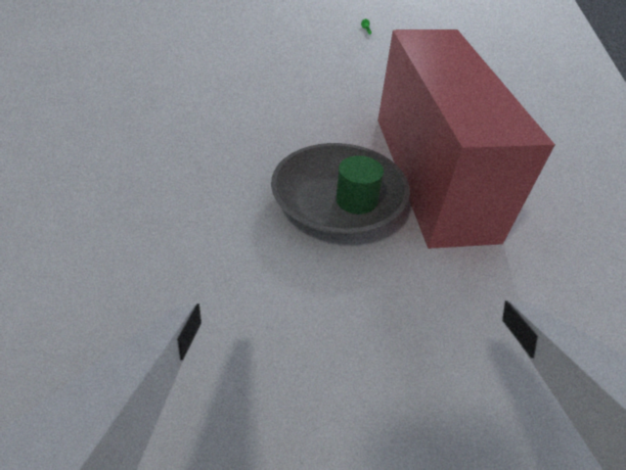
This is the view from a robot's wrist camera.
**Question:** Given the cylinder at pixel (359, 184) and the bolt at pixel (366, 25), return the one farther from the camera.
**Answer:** The bolt

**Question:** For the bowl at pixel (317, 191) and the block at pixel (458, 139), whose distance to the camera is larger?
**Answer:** The bowl

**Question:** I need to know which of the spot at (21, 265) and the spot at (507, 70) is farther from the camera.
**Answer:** The spot at (507, 70)

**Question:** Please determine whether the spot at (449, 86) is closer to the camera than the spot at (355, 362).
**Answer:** No

